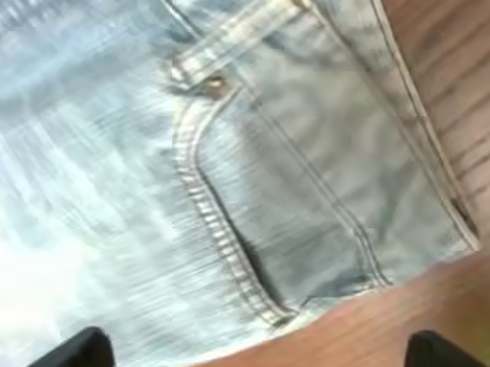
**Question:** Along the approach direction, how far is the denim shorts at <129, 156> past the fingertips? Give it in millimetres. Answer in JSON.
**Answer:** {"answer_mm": 102}

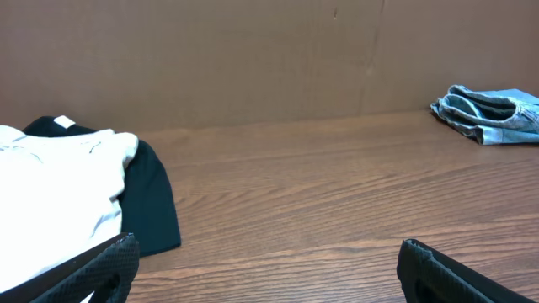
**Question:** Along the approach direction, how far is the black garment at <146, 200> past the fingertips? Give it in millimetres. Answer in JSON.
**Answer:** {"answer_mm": 227}

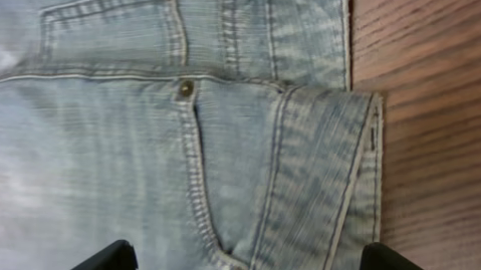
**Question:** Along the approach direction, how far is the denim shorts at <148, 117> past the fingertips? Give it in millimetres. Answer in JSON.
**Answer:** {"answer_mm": 130}

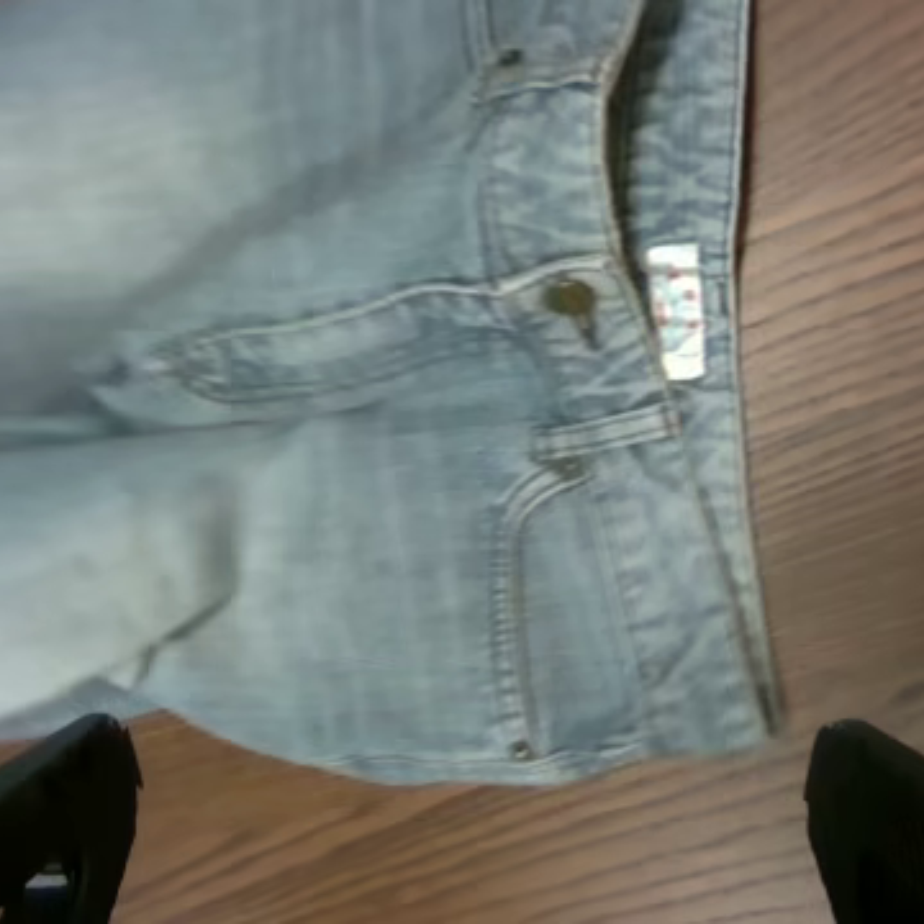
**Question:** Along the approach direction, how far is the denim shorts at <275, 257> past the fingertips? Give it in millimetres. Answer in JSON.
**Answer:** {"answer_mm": 289}

